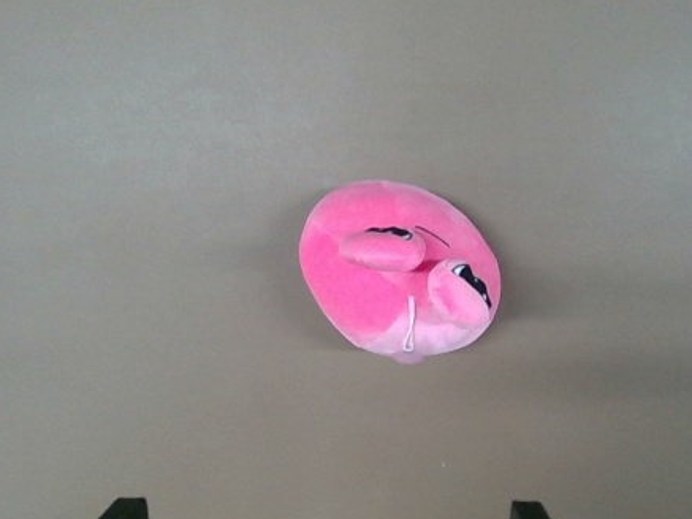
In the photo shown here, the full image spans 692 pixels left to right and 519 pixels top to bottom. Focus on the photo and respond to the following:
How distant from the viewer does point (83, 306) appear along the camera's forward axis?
0.65m

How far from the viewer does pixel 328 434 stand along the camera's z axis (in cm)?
63.7

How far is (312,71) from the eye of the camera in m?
0.60

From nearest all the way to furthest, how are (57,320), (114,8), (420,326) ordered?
(420,326) < (114,8) < (57,320)

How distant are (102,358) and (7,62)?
308 mm

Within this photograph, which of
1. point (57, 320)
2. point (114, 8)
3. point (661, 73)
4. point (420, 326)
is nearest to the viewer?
point (420, 326)

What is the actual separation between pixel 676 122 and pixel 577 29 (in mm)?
126

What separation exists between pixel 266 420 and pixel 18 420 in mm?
280

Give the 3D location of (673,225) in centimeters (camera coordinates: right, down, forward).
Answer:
(31.2, -3.2, 57.4)

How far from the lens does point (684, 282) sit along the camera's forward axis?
22.79 inches

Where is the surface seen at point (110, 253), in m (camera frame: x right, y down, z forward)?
(-0.242, -0.005, 0.640)

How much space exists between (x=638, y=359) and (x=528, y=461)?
0.15 m

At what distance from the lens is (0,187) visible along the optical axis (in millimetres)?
645

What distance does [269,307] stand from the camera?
0.63 metres

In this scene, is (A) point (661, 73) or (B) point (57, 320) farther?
(B) point (57, 320)

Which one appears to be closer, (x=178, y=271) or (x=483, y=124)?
(x=483, y=124)

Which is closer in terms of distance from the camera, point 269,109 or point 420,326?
point 420,326

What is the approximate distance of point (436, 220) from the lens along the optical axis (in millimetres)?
518

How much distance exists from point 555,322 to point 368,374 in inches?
7.66

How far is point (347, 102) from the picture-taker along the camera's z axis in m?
0.59

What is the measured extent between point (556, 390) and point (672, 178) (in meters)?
0.23

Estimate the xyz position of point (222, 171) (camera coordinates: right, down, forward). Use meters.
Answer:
(-0.121, -0.085, 0.617)

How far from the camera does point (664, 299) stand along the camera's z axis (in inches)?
22.95
